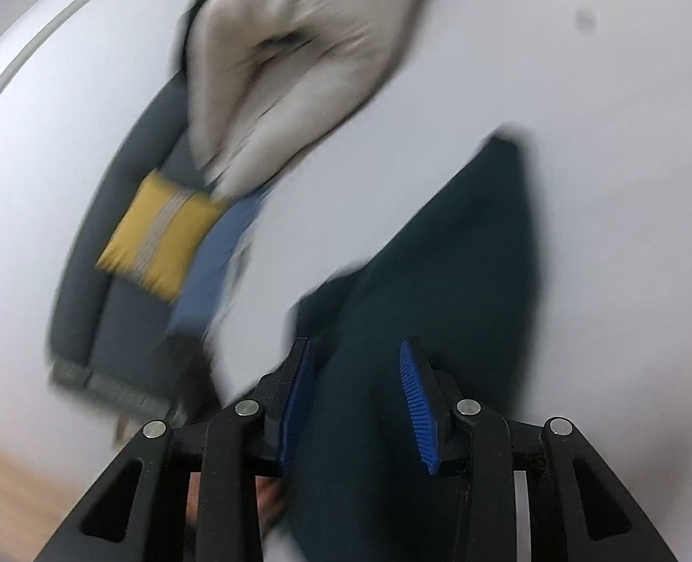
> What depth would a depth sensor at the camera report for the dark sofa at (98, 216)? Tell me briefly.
Roughly 100.9 centimeters.
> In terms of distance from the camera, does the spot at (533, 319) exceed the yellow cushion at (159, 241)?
No.
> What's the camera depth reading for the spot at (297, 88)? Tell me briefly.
48.1 centimeters, roughly.
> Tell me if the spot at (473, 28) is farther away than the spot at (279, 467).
Yes.
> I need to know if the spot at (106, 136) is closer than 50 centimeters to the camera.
No.
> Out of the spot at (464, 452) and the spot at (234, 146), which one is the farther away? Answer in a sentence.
My answer is the spot at (234, 146).
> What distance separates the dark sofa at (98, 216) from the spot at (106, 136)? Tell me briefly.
Roughly 47.6 centimeters.
